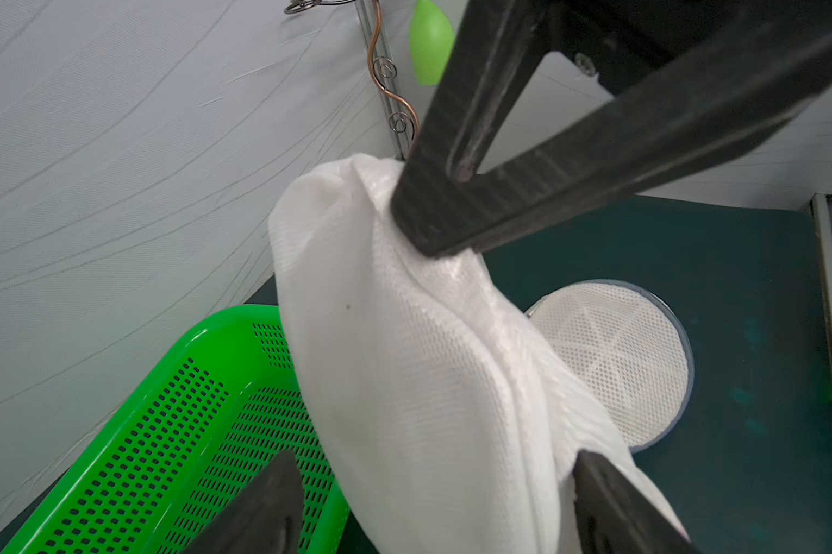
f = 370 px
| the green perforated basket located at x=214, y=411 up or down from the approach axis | down |
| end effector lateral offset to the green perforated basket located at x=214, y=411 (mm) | left: 263 |
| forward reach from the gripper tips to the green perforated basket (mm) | 249 |
